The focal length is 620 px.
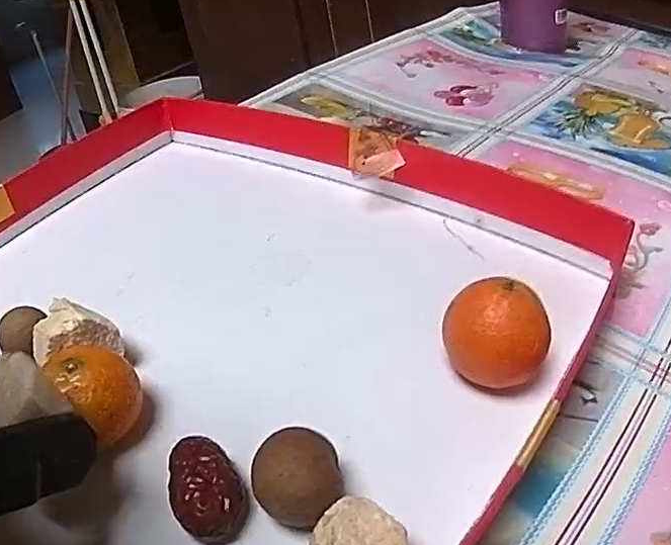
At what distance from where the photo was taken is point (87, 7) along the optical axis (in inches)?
74.15

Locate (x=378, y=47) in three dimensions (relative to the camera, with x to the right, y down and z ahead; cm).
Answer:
(4.1, -18.6, 49.0)

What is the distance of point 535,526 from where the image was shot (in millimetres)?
153

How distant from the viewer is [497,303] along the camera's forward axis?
180 mm

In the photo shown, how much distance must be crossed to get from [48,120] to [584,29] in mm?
3043

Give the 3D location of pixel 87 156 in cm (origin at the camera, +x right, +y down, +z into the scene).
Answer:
(-12.8, -6.7, 31.2)

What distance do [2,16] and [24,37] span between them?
0.788ft

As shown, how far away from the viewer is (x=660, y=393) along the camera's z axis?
19.0cm

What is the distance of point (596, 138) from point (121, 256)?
284mm

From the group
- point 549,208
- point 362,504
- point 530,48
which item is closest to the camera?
point 362,504

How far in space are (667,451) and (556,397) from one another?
0.054m

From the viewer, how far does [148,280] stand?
0.244 m

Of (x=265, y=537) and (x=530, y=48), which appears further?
(x=530, y=48)

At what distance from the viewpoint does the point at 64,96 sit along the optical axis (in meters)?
2.101

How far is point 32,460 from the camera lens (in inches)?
4.62

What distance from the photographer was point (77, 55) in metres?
2.049

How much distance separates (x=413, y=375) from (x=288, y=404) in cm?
4.1

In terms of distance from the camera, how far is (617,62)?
50.0 centimetres

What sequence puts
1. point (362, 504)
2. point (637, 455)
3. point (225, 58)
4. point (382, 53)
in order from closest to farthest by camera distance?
1. point (362, 504)
2. point (637, 455)
3. point (382, 53)
4. point (225, 58)

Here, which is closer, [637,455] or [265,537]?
[265,537]

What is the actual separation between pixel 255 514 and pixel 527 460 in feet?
0.234

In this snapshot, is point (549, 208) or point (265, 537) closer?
point (265, 537)

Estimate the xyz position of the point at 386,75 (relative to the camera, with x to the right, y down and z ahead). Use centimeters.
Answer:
(4.2, -14.8, 45.0)
